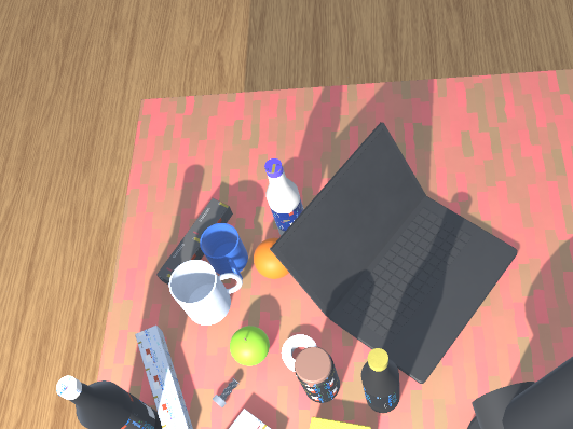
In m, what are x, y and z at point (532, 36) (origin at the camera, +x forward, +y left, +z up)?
(2.629, -0.978, 0.710)

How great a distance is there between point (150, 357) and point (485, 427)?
1.991 feet

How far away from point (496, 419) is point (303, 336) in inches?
15.99

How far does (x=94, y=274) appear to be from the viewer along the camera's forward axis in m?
2.420

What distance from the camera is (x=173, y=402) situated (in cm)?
117.5

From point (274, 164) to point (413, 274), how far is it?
0.341 meters

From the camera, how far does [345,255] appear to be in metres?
1.228

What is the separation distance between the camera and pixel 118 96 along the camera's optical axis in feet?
9.215

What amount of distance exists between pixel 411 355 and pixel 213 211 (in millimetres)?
485

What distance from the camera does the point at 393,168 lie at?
125.5 centimetres

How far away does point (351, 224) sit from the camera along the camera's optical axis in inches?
48.08

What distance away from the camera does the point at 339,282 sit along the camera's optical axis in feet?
4.042

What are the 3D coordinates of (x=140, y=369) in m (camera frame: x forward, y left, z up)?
(1.255, 0.272, -0.290)

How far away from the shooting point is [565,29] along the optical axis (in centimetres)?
261.8
